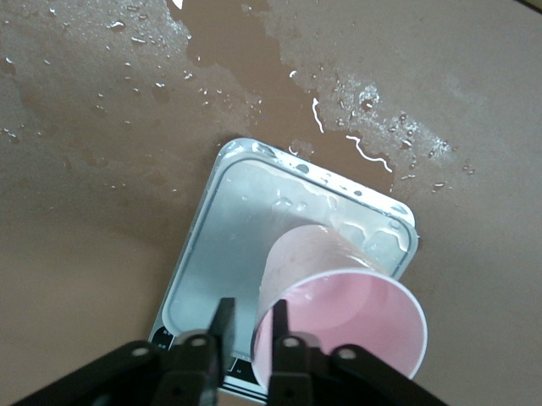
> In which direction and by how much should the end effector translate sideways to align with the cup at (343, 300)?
right: 5.6 cm
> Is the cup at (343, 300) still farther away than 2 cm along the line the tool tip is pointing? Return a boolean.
true
